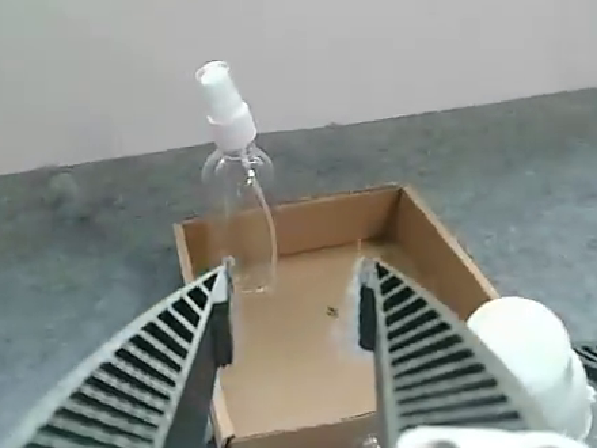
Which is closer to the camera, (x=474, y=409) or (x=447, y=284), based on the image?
(x=474, y=409)

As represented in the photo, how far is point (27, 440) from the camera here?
8.5 centimetres

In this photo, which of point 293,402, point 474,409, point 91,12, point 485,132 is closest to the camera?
point 474,409

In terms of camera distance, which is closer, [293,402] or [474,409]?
[474,409]

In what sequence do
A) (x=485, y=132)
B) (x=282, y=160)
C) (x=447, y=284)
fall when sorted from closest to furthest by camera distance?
(x=447, y=284), (x=282, y=160), (x=485, y=132)

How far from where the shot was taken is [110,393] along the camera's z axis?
0.097 m

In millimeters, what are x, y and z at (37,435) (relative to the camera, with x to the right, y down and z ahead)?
(-37, 29, 86)

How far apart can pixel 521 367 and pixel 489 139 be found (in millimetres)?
427

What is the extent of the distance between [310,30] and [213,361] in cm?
40.6

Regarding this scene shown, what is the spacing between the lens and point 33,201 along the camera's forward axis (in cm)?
43.8

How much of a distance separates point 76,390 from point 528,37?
0.554m

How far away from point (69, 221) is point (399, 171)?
249mm

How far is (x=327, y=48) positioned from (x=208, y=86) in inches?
9.17

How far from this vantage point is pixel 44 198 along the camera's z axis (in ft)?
1.447

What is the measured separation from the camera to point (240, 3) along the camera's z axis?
0.451 meters

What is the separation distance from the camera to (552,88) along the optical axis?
0.598 metres

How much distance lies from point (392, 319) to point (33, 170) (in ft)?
1.391

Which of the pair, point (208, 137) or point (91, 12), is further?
point (208, 137)

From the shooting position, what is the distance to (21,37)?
1.361 ft

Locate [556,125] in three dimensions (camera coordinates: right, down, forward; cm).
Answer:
(22.5, -8.6, 54.7)

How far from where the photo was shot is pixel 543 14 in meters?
0.549

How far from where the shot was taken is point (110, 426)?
3.54 inches

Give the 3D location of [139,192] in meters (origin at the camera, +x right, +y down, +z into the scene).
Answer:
(-0.119, -0.024, 0.451)
